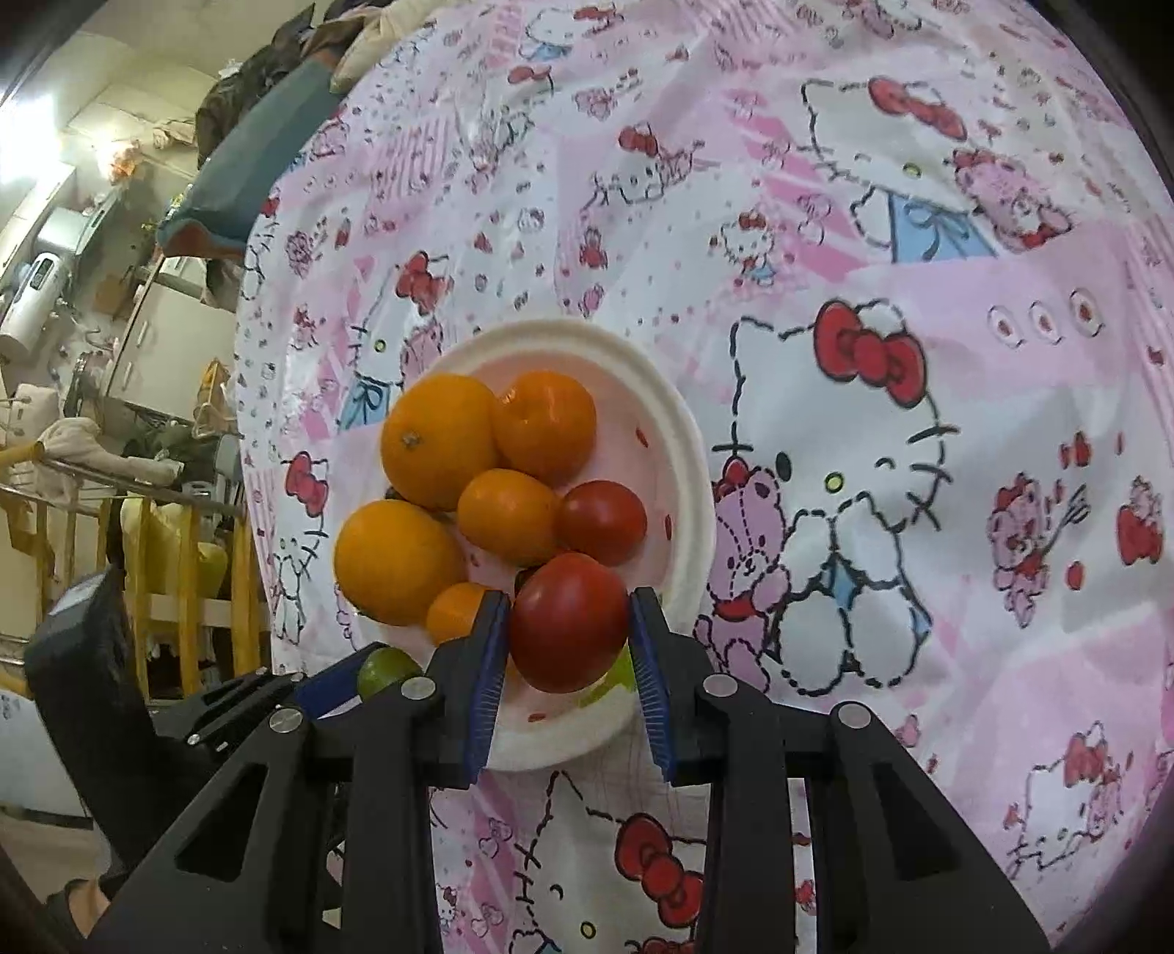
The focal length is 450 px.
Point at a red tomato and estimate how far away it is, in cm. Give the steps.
Position in the image: (569, 617)
Edges: (517, 596), (617, 654)
Size in the image = sqrt((617 - 517)^2 + (654 - 596)^2) = 116 px
Actual size ≈ 3.1 cm
Distance from the camera = focal length * actual size / size in the image = 450 * 3.1 / 116 = 12.0 cm
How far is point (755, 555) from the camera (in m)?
0.141
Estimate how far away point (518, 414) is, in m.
0.173
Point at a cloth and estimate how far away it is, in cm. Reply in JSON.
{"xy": [882, 233], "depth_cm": 12.3}
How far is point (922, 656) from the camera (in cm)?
9.9
